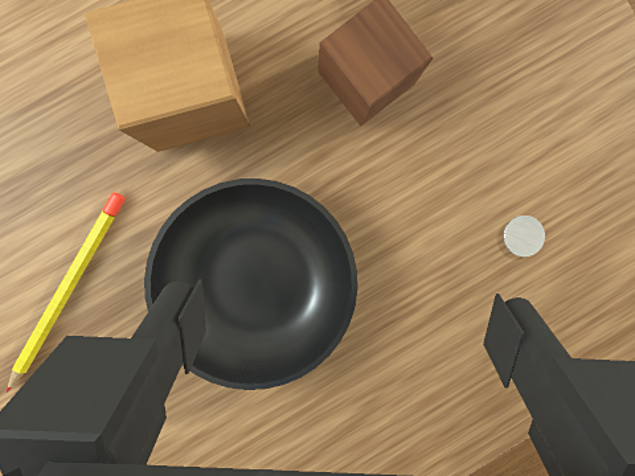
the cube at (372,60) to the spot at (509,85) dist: 9cm.
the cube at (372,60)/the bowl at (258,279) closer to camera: The cube.
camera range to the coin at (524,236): 24cm.
